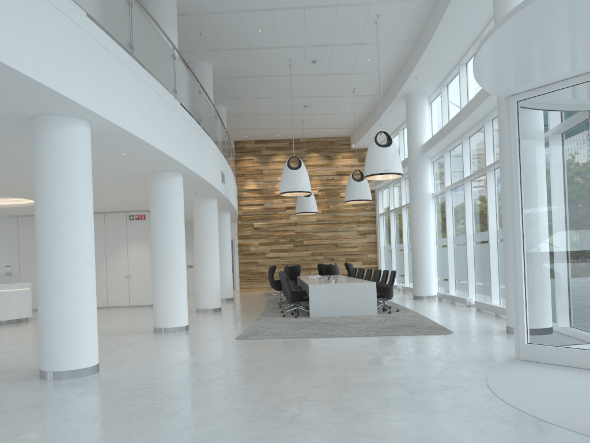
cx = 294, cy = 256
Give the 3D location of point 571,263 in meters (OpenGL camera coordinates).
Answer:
(3.02, -0.07, -5.57)

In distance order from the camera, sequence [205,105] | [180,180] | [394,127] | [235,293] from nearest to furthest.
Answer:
[180,180], [205,105], [394,127], [235,293]

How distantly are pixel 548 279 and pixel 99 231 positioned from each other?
14.1 metres

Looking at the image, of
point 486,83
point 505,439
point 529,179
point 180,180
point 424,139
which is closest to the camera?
point 505,439

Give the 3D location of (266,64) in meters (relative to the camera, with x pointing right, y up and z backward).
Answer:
(-0.78, 5.28, -14.02)

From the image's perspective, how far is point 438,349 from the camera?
697cm

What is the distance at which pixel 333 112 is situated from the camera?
743 inches

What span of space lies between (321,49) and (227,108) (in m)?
5.60

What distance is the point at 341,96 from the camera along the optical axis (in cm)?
1702

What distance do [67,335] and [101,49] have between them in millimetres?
3455

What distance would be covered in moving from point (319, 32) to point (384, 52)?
223 centimetres

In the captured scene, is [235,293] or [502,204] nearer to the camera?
[502,204]

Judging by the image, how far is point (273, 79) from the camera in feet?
49.8

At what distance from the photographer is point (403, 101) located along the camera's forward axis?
16.0 m

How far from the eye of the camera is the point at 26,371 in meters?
6.50

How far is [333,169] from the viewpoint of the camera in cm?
2261

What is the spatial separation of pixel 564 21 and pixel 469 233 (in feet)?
29.7

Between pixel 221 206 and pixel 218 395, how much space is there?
38.8 feet

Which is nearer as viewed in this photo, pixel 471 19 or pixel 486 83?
pixel 486 83

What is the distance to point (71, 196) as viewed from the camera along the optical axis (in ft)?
19.8

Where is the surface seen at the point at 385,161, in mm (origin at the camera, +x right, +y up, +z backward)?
(1968, 2087, -11153)

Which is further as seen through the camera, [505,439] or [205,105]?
[205,105]

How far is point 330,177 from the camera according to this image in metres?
22.6
